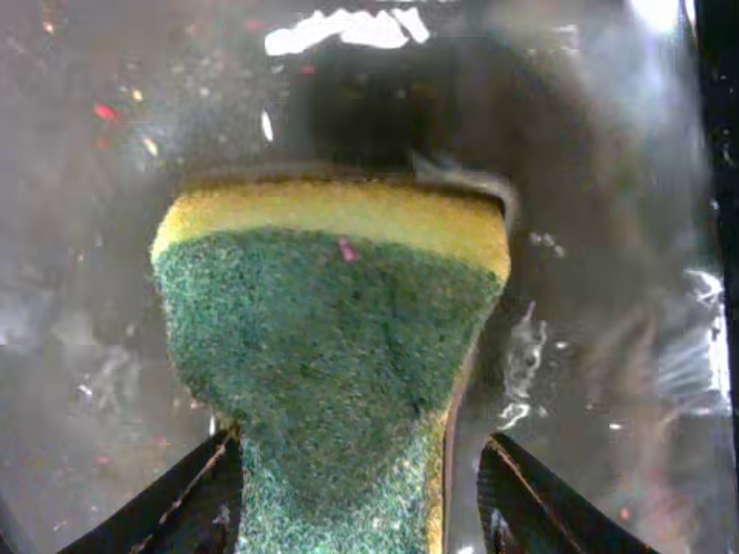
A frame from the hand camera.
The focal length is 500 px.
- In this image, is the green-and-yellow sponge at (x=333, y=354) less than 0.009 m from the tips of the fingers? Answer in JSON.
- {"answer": false}
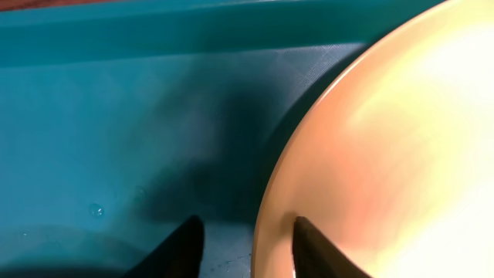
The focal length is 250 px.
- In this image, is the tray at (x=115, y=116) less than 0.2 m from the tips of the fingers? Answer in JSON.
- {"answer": true}
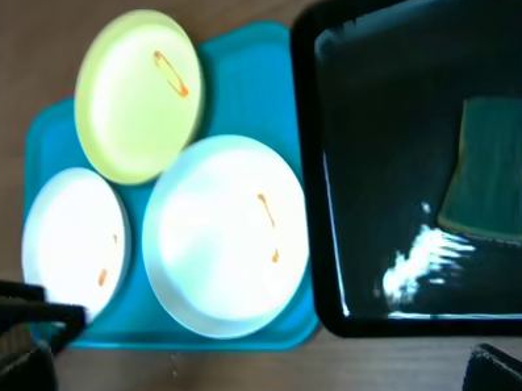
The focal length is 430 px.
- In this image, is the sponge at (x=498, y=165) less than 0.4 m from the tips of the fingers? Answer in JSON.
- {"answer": true}
